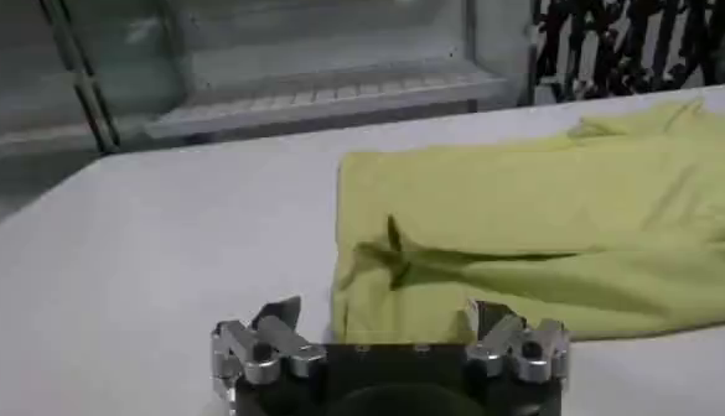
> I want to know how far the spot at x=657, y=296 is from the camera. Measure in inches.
9
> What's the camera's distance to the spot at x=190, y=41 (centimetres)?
126
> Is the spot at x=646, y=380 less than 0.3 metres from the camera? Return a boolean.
True
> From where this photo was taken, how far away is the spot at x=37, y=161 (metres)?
1.36
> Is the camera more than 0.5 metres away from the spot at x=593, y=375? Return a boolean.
False
